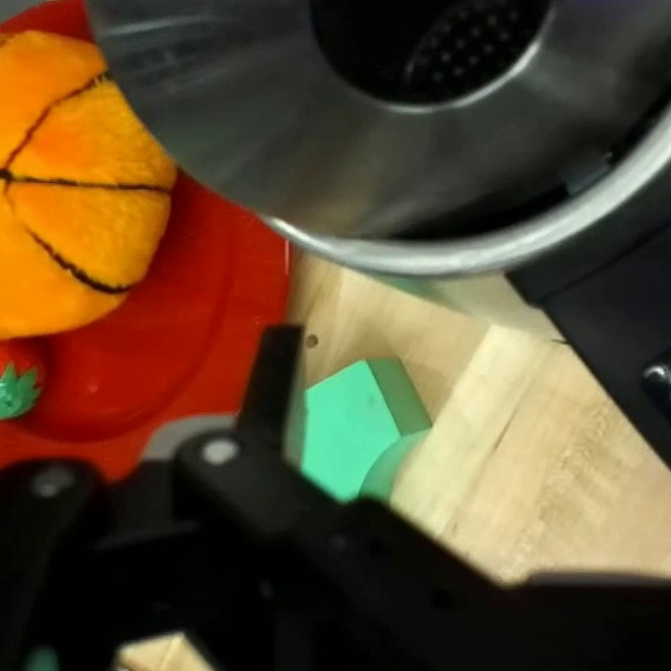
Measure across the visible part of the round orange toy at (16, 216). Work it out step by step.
True size ≈ 13.1 cm
Opposite edges: (0, 36), (28, 336)
Apparent size = √((28 − 0)² + (336 − 36)²) = 301 px
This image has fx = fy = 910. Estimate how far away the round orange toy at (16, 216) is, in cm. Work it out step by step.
Distance = focal length × true size / apparent size = 910 × 13.1 / 301 = 39.6 cm
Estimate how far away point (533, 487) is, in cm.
37.4
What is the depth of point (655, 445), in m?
0.16
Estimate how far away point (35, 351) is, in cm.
45.6
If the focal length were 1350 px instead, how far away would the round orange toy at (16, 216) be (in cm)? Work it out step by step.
Distance = focal length × true size / apparent size = 1350 × 13.1 / 301 = 58.8 cm
